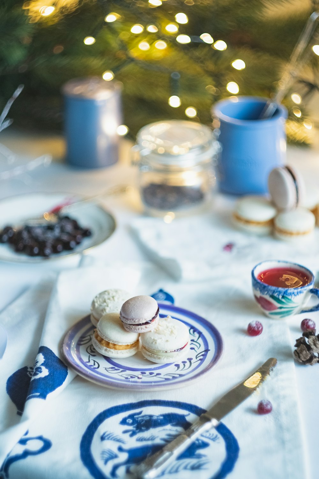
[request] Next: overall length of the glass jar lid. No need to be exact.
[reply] Roughly 9 centimetres
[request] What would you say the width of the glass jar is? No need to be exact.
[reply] Roughly 9 centimetres
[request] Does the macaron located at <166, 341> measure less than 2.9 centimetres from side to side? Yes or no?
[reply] No
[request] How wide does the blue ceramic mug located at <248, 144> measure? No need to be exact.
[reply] Roughly 8 centimetres
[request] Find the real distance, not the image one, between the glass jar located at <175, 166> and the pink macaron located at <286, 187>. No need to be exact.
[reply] Roughly 13 centimetres
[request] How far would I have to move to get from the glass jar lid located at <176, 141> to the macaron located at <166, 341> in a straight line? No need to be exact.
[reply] Roughly 31 centimetres
